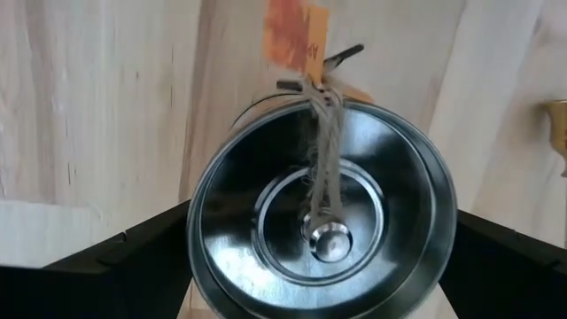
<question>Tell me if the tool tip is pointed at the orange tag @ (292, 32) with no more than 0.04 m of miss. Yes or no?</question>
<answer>No</answer>
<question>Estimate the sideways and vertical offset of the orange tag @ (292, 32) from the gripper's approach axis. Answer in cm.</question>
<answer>Left 0.7 cm and up 6.8 cm</answer>
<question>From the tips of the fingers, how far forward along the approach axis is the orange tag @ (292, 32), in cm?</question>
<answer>Around 6.7 cm</answer>
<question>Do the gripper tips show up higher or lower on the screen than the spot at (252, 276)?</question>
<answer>Higher</answer>
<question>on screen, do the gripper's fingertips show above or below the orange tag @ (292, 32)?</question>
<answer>Below</answer>
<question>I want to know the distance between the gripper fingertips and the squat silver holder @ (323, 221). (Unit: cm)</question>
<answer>Around 3.4 cm</answer>
